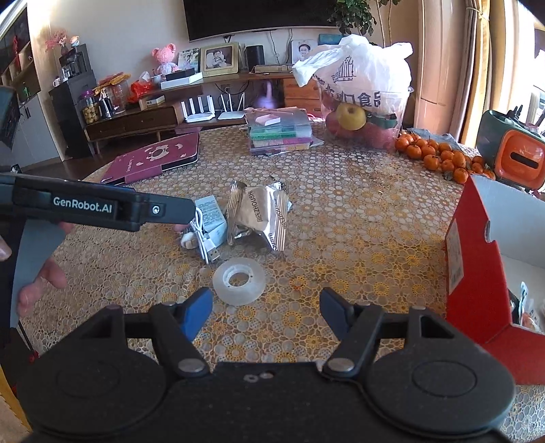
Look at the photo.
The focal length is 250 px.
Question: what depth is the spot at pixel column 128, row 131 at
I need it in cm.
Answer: 188.0 cm

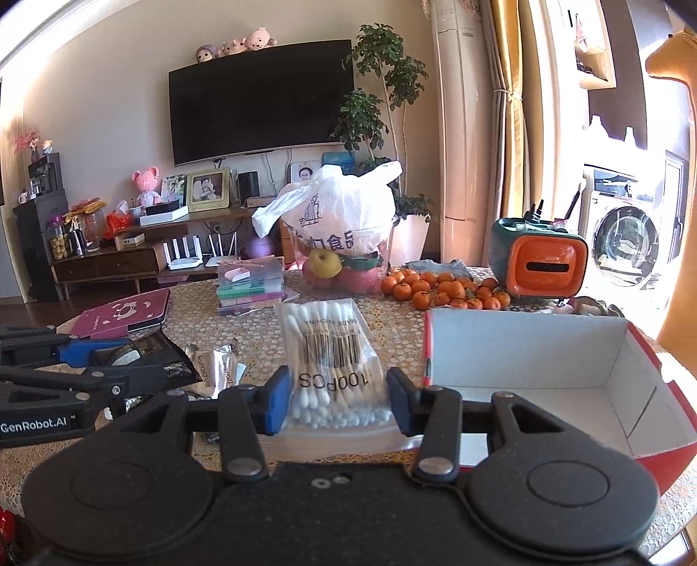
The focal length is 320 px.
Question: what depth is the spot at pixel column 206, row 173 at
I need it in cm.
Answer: 192.8 cm

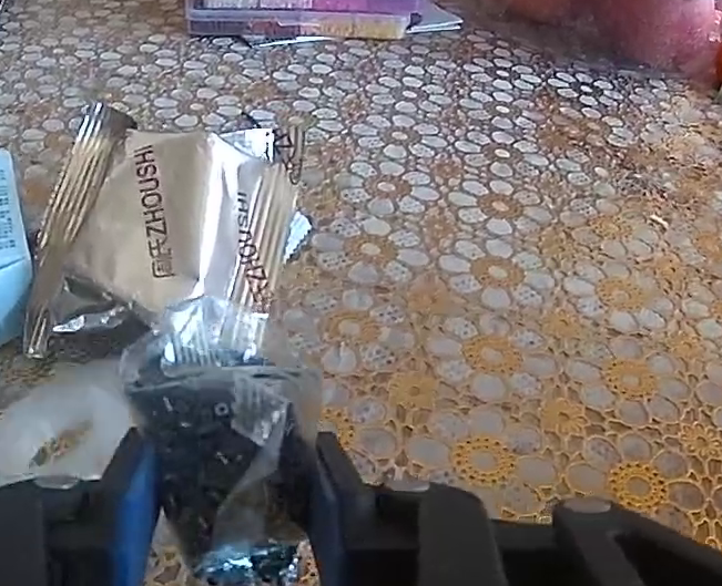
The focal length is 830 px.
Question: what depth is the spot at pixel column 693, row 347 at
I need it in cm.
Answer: 28.9 cm

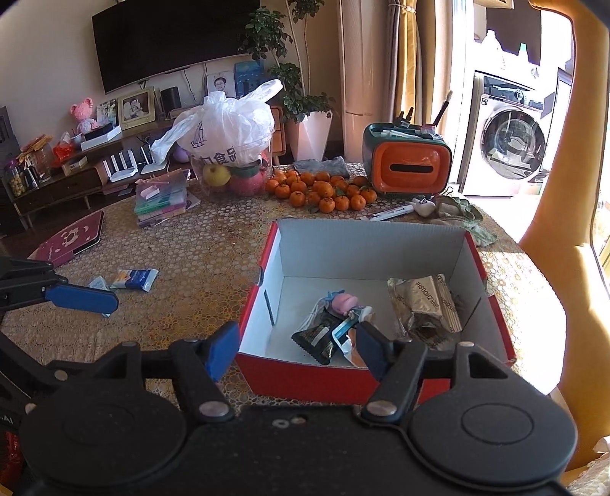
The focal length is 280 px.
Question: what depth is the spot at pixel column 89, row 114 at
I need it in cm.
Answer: 153.7 cm

